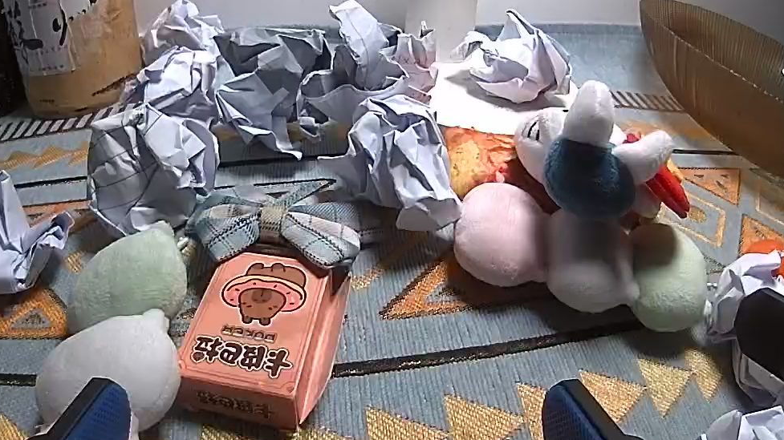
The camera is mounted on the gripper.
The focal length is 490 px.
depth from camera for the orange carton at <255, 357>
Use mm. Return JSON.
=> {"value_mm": 145}
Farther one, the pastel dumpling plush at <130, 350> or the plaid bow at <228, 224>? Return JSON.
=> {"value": "plaid bow"}
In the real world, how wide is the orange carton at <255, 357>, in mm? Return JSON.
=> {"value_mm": 48}
